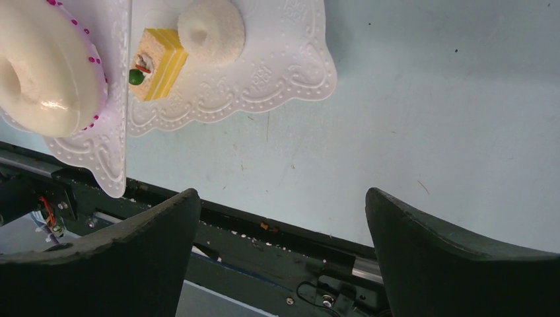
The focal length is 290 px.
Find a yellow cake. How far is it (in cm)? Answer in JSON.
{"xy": [160, 57], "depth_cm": 24.7}
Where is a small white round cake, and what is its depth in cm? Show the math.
Pixel: (210, 26)
Endpoints: (178, 32), (244, 32)
Size in the image = 244 - 178 = 66 px
Physical size ~ 5.5 cm
Distance = focal length * physical size / size in the image = 290 * 5.5 / 66 = 24.2 cm
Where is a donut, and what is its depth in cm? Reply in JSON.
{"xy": [53, 80], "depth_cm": 12.2}
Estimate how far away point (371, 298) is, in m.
0.301
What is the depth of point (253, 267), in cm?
36.2
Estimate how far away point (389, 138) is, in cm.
24.0
